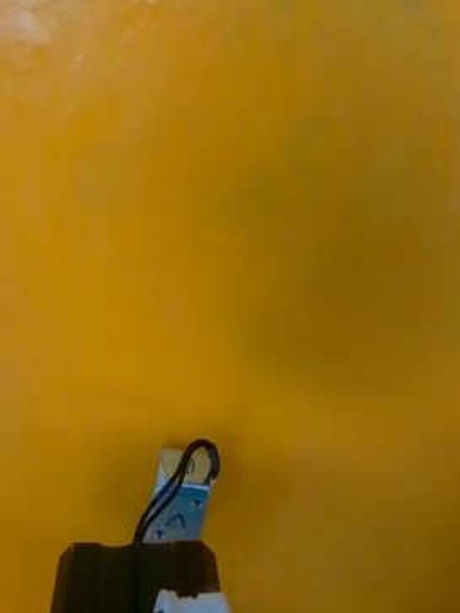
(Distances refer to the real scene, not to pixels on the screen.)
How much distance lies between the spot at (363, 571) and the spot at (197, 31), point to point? 0.119 meters.
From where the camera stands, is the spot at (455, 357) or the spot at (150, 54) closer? The spot at (150, 54).
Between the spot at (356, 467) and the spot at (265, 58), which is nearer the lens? The spot at (265, 58).
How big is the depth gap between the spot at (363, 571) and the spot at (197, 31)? 0.047 meters.
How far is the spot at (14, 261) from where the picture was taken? 0.121 meters.
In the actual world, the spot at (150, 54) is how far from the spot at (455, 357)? 0.082 meters.
